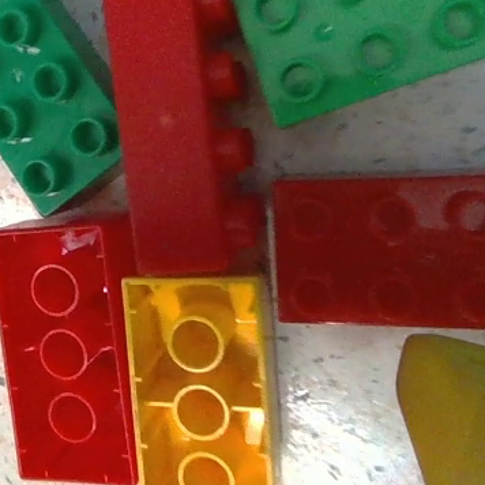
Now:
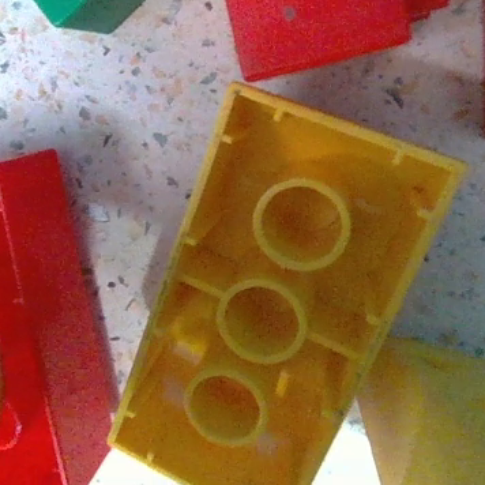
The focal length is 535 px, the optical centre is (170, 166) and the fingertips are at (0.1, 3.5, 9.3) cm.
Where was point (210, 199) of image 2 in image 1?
[139, 349]
